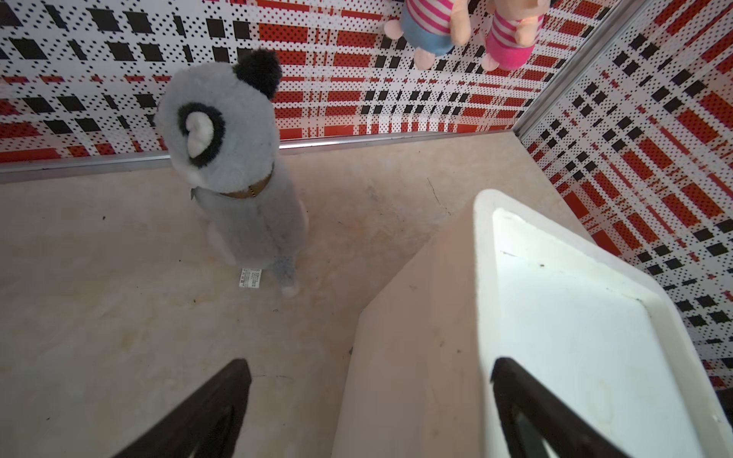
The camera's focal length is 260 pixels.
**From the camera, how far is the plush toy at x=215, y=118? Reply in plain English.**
The plush toy at x=215, y=118 has a depth from the camera of 20.3 cm.

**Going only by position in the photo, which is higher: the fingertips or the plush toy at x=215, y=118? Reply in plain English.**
The plush toy at x=215, y=118 is higher in the photo.

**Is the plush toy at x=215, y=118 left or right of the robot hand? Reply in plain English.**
With respect to the fingers, the plush toy at x=215, y=118 is located on the left.

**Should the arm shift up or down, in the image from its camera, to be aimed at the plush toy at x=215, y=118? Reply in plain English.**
In the wrist camera frame, the gripper points at the plush toy at x=215, y=118 by going up.

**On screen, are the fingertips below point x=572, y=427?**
No.

